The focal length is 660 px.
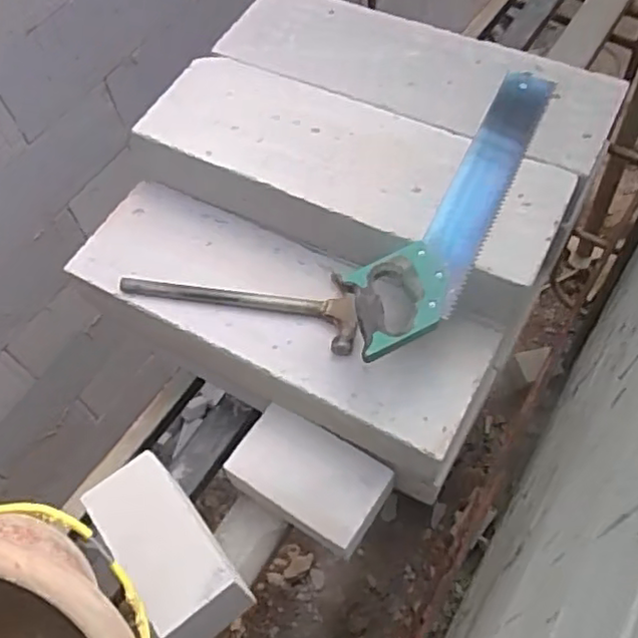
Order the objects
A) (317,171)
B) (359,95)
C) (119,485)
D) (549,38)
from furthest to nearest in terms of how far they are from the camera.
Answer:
(549,38)
(359,95)
(317,171)
(119,485)

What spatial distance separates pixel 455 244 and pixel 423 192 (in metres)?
0.10

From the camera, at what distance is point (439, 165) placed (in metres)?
0.92

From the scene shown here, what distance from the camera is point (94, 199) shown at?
178.3 centimetres

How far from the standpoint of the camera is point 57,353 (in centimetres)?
202.4

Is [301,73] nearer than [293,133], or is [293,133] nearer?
[293,133]

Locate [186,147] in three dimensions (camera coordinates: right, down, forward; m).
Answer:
(-0.194, -0.249, 0.959)

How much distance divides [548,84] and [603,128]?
0.367ft

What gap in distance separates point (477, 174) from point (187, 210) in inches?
17.43

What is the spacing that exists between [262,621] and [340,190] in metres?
2.08

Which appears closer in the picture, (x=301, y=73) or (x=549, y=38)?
(x=301, y=73)

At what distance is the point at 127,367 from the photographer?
2.30m

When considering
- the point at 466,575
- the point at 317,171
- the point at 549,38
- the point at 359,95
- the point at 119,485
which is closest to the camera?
the point at 119,485

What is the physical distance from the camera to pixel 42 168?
1648 mm

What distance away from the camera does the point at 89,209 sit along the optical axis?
1.78 metres

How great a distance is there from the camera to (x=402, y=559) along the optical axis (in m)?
2.72

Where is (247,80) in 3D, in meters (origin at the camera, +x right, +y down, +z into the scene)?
(-0.113, -0.375, 1.035)

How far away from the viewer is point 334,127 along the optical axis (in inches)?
37.92

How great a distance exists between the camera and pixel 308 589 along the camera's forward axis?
8.265 feet

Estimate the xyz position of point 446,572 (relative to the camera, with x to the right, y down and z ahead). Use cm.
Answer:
(51.5, 102.0, 264.6)

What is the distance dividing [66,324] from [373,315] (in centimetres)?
144.7

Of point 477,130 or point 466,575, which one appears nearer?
point 477,130

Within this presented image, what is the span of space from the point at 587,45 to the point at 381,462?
1.30m
